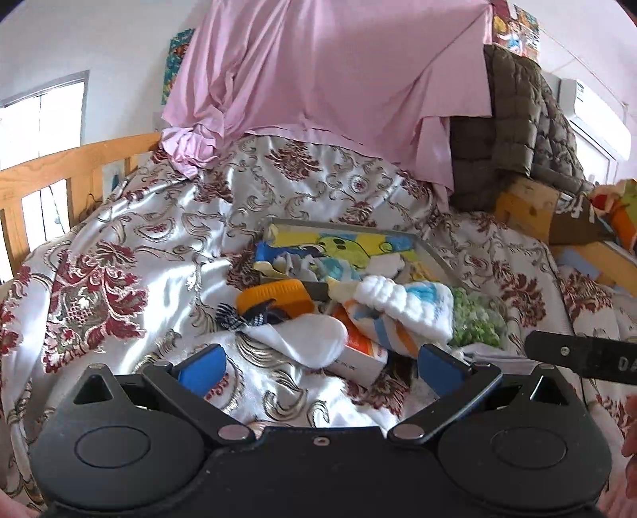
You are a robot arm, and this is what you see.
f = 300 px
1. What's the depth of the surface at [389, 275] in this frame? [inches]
The depth is 18.1 in.
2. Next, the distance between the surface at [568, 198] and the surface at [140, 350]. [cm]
Somewhere around 97.0 cm.
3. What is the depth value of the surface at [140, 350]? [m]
It's roughly 0.250 m from the lens.
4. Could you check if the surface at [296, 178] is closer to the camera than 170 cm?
Yep.
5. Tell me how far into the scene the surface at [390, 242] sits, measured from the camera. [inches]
27.0 in or so.
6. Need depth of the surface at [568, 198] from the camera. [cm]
Roughly 59.3 cm.
